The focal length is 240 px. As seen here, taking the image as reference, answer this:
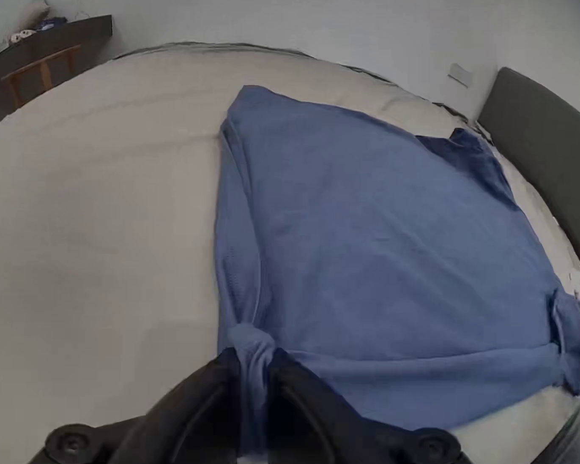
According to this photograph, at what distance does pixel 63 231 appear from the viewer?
5.34 inches

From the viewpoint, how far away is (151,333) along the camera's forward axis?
11.3cm

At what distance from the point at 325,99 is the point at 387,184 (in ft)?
1.037

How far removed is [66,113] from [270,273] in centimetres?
47.7

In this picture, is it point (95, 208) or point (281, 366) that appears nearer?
point (281, 366)

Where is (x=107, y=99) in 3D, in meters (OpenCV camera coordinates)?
(-0.330, -0.262, 0.320)

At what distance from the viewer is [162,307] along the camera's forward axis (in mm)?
125

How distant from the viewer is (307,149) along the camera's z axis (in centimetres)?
27.1

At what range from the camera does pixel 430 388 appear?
127 mm

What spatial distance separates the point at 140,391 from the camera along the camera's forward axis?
0.295 ft

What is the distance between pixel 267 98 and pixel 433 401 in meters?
0.439

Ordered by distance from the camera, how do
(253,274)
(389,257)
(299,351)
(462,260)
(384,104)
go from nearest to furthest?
(299,351)
(253,274)
(389,257)
(462,260)
(384,104)

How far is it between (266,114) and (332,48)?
1.096 m

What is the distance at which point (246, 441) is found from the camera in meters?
0.076

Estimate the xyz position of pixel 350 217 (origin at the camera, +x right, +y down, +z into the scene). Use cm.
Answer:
(5.3, -1.3, 21.0)

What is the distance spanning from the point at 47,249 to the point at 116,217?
0.067m

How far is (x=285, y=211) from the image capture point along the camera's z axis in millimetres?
196

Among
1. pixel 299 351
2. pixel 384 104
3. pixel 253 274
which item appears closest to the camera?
pixel 299 351

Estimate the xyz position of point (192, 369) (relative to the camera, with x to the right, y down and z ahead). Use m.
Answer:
(-0.050, 0.074, 0.107)

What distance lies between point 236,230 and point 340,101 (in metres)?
0.459

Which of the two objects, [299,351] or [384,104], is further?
[384,104]

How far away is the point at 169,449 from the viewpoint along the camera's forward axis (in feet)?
0.121

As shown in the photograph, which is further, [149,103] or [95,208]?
[149,103]
